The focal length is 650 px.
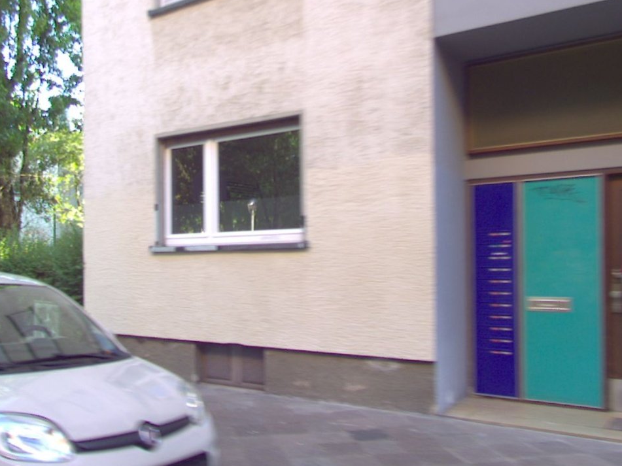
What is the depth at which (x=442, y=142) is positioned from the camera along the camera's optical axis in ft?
19.7

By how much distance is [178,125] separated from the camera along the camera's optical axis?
24.2 ft

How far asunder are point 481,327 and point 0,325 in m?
4.37

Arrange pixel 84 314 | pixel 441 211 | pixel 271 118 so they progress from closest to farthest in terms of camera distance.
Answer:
pixel 84 314 → pixel 441 211 → pixel 271 118

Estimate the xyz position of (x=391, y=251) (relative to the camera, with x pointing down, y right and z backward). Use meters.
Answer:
(0.17, 0.70, -6.04)

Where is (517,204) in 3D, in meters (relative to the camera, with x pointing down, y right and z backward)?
(-0.25, 1.89, -6.40)

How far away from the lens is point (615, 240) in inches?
238

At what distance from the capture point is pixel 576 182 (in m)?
6.15

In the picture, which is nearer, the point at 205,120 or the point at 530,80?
the point at 530,80

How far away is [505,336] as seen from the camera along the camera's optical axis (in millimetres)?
6419

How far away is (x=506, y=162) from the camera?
6447 mm

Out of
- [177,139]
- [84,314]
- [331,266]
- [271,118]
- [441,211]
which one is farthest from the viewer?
[177,139]

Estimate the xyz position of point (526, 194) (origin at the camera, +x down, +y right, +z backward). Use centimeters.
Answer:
(-34, 193, -631)

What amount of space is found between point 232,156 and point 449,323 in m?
5.46

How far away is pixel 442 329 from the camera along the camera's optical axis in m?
5.84

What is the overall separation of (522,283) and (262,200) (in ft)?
19.3

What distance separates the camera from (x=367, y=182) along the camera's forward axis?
6.16 m

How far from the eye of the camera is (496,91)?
6490 mm

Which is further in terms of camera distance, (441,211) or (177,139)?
(177,139)

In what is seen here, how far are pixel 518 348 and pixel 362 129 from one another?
2.46m

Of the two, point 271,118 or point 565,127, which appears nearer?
point 565,127

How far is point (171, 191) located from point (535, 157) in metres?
3.91

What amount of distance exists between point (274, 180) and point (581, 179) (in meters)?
6.23
